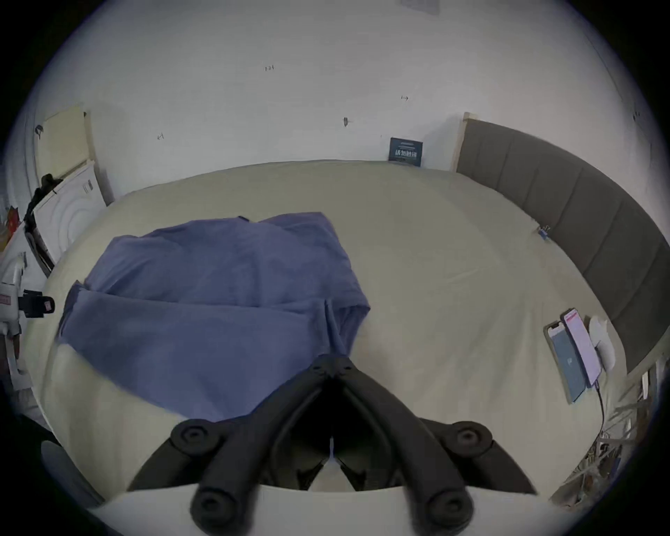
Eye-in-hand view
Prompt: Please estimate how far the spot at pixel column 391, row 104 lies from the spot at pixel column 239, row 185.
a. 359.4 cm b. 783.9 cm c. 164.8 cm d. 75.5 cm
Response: d.

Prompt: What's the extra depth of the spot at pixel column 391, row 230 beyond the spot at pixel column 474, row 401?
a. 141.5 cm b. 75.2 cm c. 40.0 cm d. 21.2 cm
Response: d.

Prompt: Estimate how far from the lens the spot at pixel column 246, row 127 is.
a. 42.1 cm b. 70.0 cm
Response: b.

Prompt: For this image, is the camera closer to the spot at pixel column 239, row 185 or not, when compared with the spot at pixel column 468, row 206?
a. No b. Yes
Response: a.

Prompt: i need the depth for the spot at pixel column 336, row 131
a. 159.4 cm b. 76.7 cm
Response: b.

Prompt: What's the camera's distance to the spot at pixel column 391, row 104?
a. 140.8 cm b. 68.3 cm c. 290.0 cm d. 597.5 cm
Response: b.

